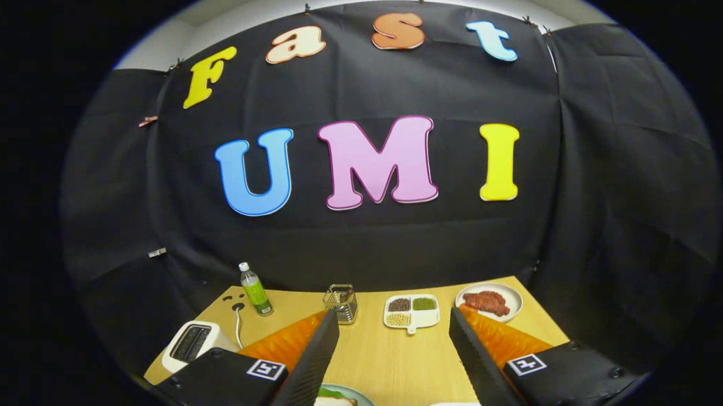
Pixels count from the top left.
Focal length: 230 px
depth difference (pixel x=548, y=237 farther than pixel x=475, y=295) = 16 cm.
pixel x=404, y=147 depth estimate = 68 cm.
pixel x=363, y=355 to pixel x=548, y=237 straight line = 87 cm.
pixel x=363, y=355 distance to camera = 43 cm.
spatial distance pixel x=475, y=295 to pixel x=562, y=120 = 86 cm.
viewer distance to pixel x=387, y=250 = 75 cm.
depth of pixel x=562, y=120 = 60 cm.
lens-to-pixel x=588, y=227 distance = 54 cm.
